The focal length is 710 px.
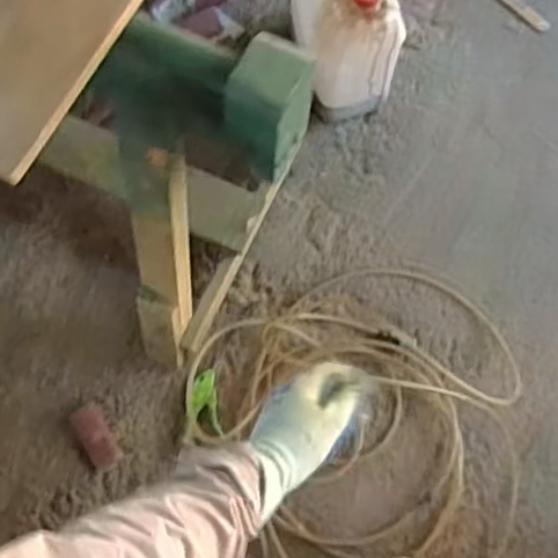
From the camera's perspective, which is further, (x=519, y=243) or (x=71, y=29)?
(x=519, y=243)

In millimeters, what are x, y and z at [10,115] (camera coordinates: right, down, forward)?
(-260, -160, 670)

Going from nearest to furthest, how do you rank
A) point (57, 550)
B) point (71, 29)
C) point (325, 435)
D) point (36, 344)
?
point (57, 550) < point (325, 435) < point (71, 29) < point (36, 344)

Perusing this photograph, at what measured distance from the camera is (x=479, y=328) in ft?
4.344

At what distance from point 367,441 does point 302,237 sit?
387mm

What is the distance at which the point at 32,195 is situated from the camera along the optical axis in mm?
1368

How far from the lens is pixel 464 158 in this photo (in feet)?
4.593

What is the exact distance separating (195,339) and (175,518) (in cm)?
80.1

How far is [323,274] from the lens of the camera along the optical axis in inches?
52.81

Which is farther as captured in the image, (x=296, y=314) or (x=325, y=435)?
(x=296, y=314)

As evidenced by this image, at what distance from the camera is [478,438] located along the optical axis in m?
1.287

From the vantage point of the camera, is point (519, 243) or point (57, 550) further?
point (519, 243)

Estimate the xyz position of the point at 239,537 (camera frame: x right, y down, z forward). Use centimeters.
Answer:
(-2.7, 16.9, 47.7)

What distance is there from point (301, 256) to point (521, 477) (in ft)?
1.770

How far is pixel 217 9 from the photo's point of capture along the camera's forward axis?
142.5 cm

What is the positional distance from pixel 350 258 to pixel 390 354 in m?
0.191

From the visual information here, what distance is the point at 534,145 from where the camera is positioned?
4.592 ft

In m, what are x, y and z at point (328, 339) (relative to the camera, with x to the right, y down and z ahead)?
(0.088, 0.109, 1.317)

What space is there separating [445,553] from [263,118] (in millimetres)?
885

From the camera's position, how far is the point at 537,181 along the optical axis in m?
1.388

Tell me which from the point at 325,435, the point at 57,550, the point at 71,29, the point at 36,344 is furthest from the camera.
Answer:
the point at 36,344

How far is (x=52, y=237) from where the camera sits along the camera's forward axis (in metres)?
1.362

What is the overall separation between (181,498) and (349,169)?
3.357ft
